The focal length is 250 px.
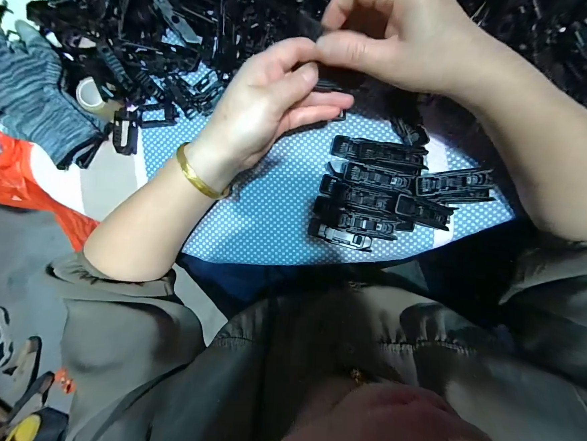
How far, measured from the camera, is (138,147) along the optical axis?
29.1cm

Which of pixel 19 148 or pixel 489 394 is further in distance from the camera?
pixel 19 148

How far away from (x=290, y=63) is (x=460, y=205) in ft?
0.685

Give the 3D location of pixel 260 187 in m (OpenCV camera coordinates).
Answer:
(-0.036, -0.036, 0.276)

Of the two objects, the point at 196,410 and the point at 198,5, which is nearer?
the point at 196,410

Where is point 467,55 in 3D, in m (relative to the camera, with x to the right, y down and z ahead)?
(0.115, -0.108, 0.166)

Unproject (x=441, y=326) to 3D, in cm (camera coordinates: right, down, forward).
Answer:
(14.6, 10.4, 24.9)

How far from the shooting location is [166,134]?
28.9 cm

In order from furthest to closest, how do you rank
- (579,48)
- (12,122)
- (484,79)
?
(12,122), (579,48), (484,79)

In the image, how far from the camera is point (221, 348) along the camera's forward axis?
220 mm

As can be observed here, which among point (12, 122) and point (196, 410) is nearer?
point (196, 410)

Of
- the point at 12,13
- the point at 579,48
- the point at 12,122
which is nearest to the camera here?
the point at 579,48

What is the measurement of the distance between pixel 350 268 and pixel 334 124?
30.8 centimetres

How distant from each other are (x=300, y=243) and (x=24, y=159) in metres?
0.356

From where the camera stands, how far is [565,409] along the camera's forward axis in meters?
0.152

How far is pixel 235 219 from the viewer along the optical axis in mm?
280

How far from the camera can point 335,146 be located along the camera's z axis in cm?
25.9

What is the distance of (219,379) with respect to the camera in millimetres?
206

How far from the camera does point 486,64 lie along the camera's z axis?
16.9 centimetres

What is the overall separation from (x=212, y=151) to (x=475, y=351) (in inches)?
10.66

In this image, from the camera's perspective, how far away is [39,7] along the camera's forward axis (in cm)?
29.1

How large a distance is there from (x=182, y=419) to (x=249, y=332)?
0.086 metres

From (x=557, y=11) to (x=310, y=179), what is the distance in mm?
241
